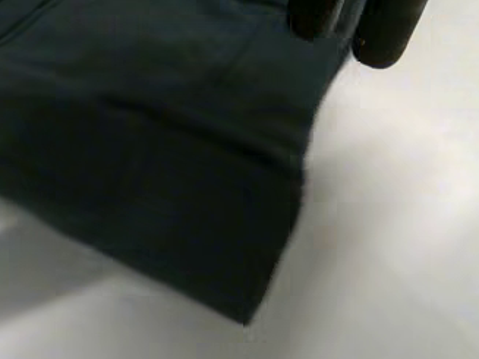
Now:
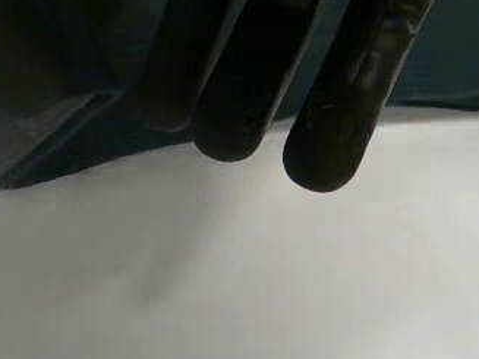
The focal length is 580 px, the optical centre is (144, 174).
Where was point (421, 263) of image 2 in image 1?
out of view
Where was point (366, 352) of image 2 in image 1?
out of view
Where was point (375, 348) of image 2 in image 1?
out of view
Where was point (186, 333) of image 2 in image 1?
out of view
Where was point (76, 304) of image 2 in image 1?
out of view
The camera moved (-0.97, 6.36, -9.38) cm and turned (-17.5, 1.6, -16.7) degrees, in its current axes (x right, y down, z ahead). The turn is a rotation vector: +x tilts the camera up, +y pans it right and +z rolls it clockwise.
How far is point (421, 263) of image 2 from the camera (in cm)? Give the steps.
Match in image 1: out of view, so can't triangulate
Depth by eye ≈ 30.7 cm
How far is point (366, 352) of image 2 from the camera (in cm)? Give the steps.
Match in image 1: out of view, so can't triangulate
Depth by eye ≈ 28.6 cm
